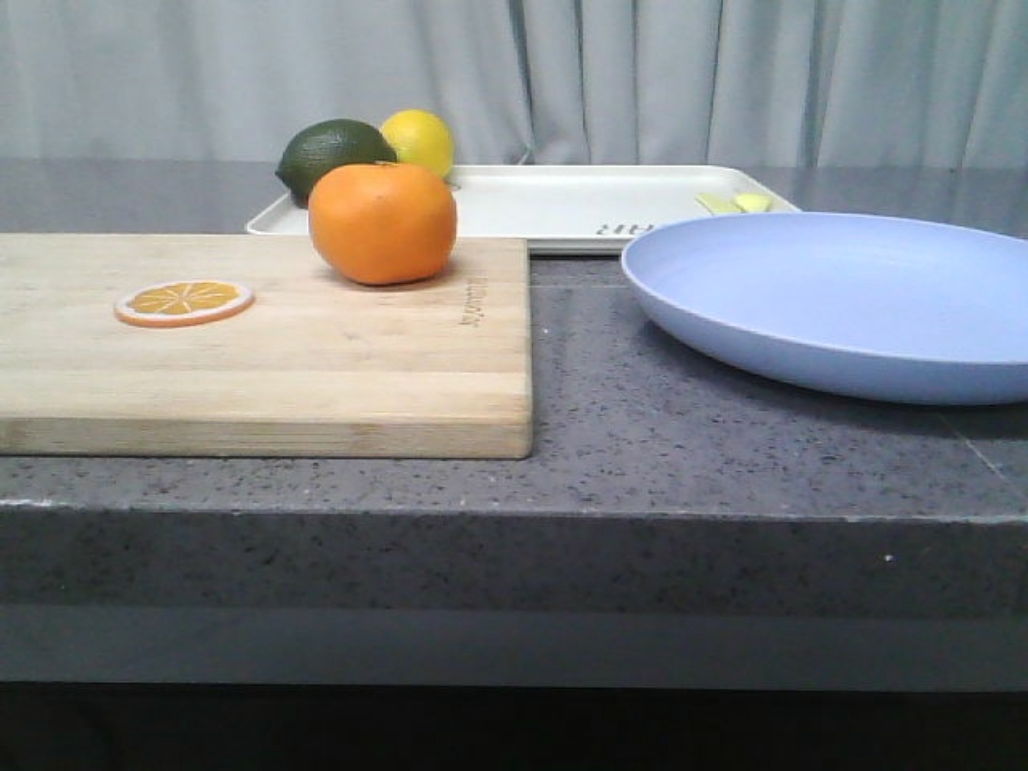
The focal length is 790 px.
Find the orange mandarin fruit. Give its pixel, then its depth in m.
(368, 222), 0.367 m
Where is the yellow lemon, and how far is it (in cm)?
(416, 137), 64.4 cm
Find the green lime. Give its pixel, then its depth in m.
(320, 146), 0.588 m
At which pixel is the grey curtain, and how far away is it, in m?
(509, 82), 0.794 m
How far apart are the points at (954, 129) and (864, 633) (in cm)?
74.7
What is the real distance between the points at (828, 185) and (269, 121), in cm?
59.4
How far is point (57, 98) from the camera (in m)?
0.816
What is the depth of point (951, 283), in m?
0.427
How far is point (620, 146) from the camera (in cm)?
82.0
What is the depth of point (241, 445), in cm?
26.8
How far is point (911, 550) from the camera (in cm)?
24.7
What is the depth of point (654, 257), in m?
0.429
